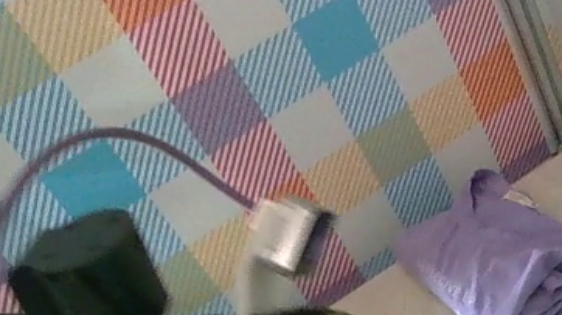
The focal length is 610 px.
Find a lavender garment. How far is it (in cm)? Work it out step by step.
Location: (506, 266)
Endpoints: (457, 314), (544, 215)
Apparent span = √((544 - 457)² + (314 - 215)²) = 132 px
Real span ≈ 15.3 cm
Depth = focal length · real span / apparent span = 610 · 15.3 / 132 = 70.7 cm
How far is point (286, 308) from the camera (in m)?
0.342
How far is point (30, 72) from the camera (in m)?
0.664
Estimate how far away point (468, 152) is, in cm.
89.6
